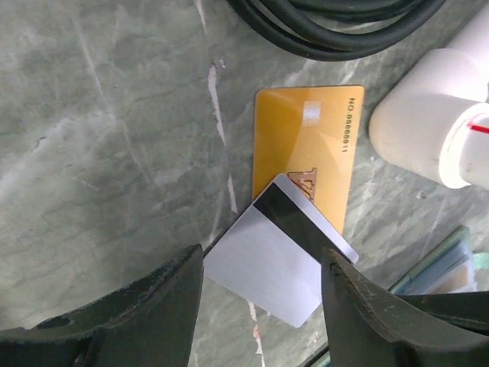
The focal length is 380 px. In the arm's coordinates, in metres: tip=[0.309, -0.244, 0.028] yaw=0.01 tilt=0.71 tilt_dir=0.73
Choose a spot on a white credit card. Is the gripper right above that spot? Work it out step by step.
White credit card: at (264, 259)
Spot straight below the gripper: (241, 236)
Gap right in the picture ≈ 0.011 m
Gap up in the picture ≈ -0.016 m
Picture right, in the arm's axes = (cos(yaw), sin(yaw)) = (cos(0.01), sin(0.01)) = (1.000, 0.010)
Picture up, in the arm's axes = (-sin(yaw), cos(yaw)) = (-0.010, 1.000)
Move = gap right × picture right + gap up × picture up = 0.011 × (1.000, 0.010) + (-0.016) × (-0.010, 1.000) = (0.011, -0.016) m
Goal = tip + move = (0.309, -0.244) + (0.011, -0.016) = (0.320, -0.260) m
Distance to move = √(0.011² + (-0.016)²) = 0.019 m
Lined up (within 0.02 m)? 0.019 < 0.02, so yes
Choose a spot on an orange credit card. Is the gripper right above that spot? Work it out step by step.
Orange credit card: at (307, 117)
Spot straight below the gripper: (241, 236)
Gap right in the picture ≈ 0.030 m
Gap up in the picture ≈ 0.049 m
Picture right, in the arm's axes = (cos(yaw), sin(yaw)) = (cos(0.01), sin(0.01)) = (1.000, 0.010)
Picture up, in the arm's axes = (-sin(yaw), cos(yaw)) = (-0.010, 1.000)
Move = gap right × picture right + gap up × picture up = 0.030 × (1.000, 0.010) + 0.049 × (-0.010, 1.000) = (0.030, 0.049) m
Goal = tip + move = (0.309, -0.244) + (0.030, 0.049) = (0.339, -0.195) m
Distance to move = √(0.030² + 0.049²) = 0.057 m
Lined up (within 0.02 m)? 0.057 ≥ 0.02, so no
